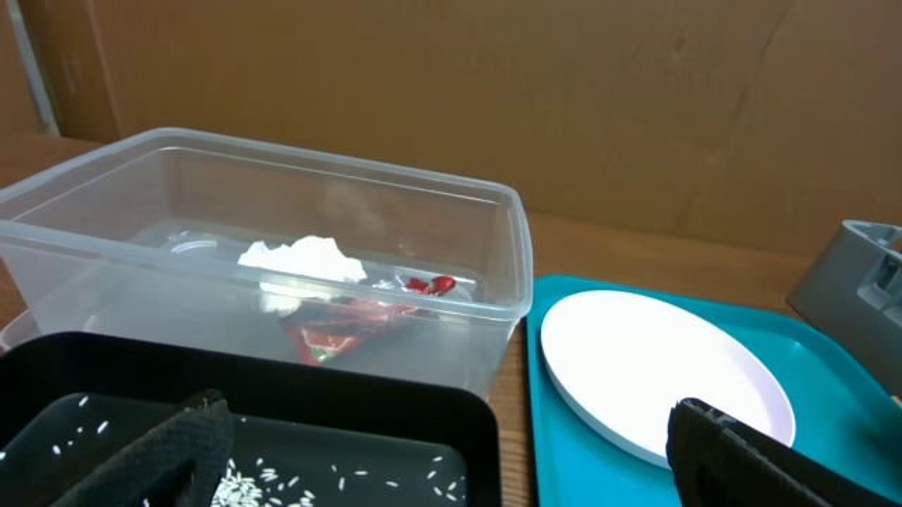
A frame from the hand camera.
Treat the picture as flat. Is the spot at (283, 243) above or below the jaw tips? Above
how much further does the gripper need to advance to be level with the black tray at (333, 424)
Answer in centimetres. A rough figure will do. Approx. 13 cm
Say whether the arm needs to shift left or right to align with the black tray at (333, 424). Left
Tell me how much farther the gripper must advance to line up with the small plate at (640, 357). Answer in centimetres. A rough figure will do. Approx. 23 cm
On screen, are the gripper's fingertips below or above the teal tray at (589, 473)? Above
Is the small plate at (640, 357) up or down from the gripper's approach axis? Down
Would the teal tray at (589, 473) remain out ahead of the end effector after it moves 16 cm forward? No
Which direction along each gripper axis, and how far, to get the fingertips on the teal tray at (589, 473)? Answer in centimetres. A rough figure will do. Right by 9 cm, down by 17 cm and forward by 12 cm
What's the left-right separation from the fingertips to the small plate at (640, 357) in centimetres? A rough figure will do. Right by 16 cm
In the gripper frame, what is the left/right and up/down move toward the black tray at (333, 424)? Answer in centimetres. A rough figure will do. Left by 7 cm and down by 14 cm
